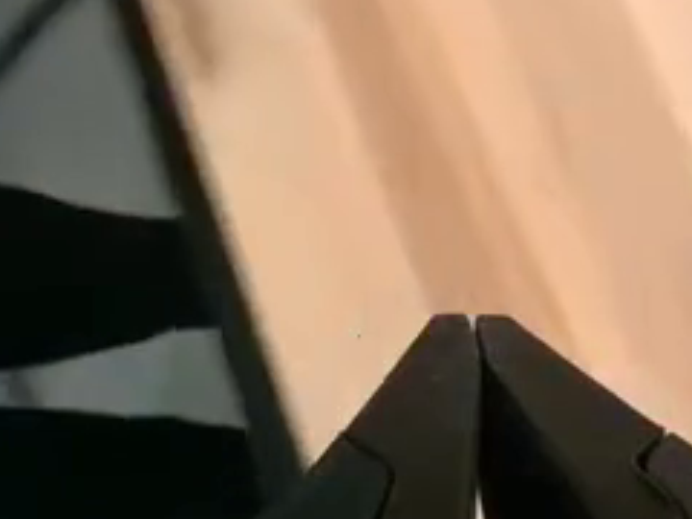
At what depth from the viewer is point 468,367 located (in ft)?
0.30

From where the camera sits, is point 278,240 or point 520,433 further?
point 278,240

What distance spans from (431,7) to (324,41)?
37 mm

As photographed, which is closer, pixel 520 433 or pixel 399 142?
pixel 520 433

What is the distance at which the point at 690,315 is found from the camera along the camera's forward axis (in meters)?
0.19

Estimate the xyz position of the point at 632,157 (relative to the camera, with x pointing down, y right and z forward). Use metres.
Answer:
(-0.022, 0.062, 0.196)

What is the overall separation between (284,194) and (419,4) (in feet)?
0.23

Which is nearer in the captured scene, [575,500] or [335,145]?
[575,500]

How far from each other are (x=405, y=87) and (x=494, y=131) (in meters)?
0.03

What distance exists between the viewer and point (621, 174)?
0.20 m

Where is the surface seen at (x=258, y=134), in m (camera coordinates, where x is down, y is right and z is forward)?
(-0.037, -0.025, 0.276)

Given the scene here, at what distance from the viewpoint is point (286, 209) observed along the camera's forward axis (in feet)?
0.89

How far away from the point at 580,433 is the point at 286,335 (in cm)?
20.3

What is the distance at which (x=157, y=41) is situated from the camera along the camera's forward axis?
30.5 centimetres

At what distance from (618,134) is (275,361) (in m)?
0.13

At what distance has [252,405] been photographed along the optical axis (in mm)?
290

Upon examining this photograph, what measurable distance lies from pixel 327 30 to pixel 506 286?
3.42 inches

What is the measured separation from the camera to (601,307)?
20.5 centimetres

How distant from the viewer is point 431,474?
7.0cm

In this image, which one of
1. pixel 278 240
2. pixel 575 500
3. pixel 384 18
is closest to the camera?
pixel 575 500

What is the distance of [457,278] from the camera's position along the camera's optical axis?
23.2 centimetres

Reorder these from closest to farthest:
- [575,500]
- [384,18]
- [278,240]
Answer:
[575,500] → [384,18] → [278,240]

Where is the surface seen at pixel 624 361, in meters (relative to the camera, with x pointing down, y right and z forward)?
(0.022, 0.061, 0.203)
